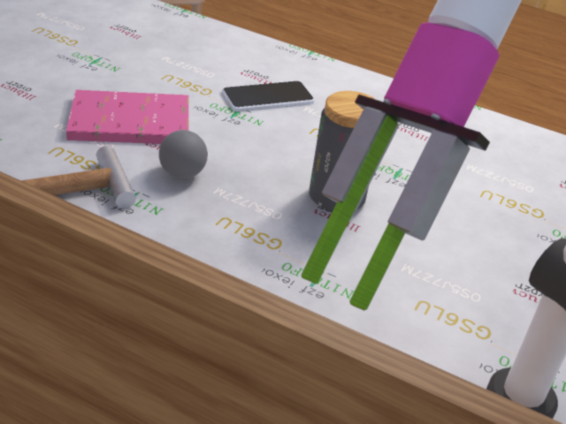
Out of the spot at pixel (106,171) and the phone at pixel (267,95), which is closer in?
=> spot at pixel (106,171)
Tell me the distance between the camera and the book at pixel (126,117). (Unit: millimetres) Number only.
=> 1172
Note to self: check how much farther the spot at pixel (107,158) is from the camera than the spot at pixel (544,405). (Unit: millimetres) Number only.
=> 271
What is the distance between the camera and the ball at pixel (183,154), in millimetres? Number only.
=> 1046
